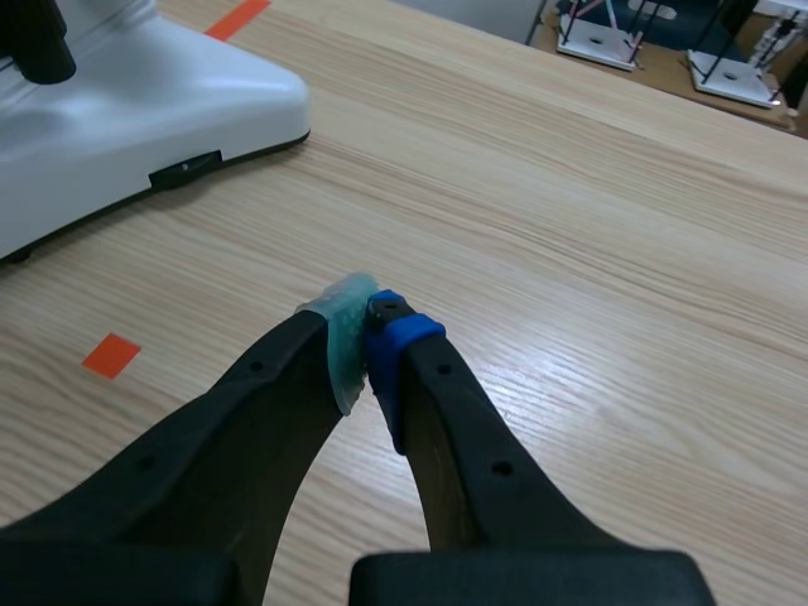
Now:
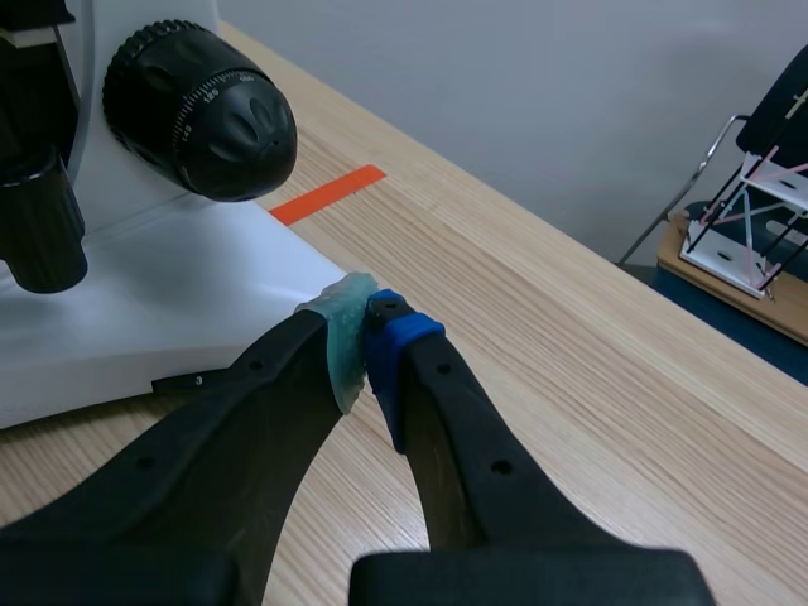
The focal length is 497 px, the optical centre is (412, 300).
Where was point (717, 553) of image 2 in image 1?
[593, 194]
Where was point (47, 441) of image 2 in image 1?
[88, 241]
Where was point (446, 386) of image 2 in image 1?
on the gripper
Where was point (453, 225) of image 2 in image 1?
[344, 29]
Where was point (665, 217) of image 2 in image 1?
[539, 19]
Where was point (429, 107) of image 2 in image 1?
out of view
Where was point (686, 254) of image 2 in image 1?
[562, 46]
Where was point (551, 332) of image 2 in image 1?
[446, 89]
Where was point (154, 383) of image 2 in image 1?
[151, 176]
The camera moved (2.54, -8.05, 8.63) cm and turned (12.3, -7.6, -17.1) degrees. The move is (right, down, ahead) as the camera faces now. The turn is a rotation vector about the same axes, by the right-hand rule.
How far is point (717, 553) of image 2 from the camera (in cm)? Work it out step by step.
Match in image 1: (593, 194)
Lens distortion: small
Corrected for the turn = (593, 194) rotated by (-12.3, 7.6, 17.1) degrees = (677, 368)
Disparity in y = 368 − 553 = -185 px
Pixels from centre = 368 − 300 = 68 px
Depth = (focal length × move down − pixels from centre × move ahead) / disparity = (497 × (-8.05) − 68 × 8.63) / (-185) = (-4000.85 − 586.84) / (-185) = -4587.69 / (-185) = 24.8 cm
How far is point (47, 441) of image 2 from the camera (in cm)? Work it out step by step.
Match in image 1: (88, 241)
Lens distortion: small
Corrected for the turn = (88, 241) rotated by (-12.3, 7.6, 17.1) degrees = (193, 272)
Disparity in y = 272 − 441 = -169 px
Pixels from centre = 272 − 300 = -28 px
Depth = (focal length × move down − pixels from centre × move ahead) / disparity = (497 × (-8.05) − (-28) × 8.63) / (-169) = (-4000.85 − (-241.64)) / (-169) = -3759.21 / (-169) = 22.2 cm
